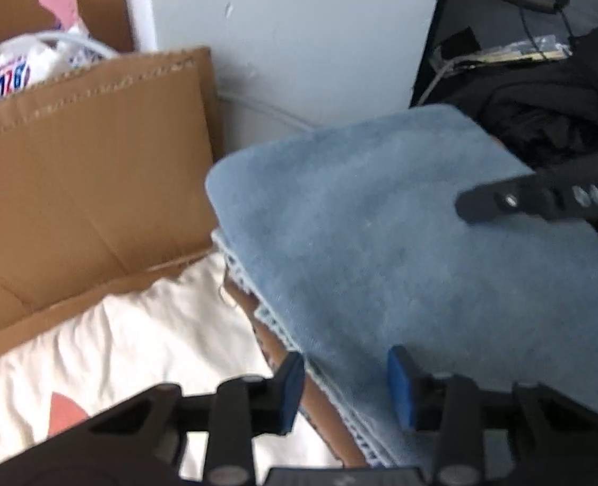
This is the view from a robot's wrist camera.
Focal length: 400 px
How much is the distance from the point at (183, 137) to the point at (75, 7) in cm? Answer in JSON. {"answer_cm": 24.3}
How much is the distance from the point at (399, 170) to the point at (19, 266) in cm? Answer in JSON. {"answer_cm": 32.0}
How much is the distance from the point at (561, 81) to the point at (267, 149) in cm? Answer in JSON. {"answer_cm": 30.1}
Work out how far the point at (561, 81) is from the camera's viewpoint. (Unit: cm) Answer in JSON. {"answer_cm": 29.7}
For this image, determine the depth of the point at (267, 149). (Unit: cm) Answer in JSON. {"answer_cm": 21.5}
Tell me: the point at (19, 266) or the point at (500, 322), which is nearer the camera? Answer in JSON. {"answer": "point at (500, 322)"}
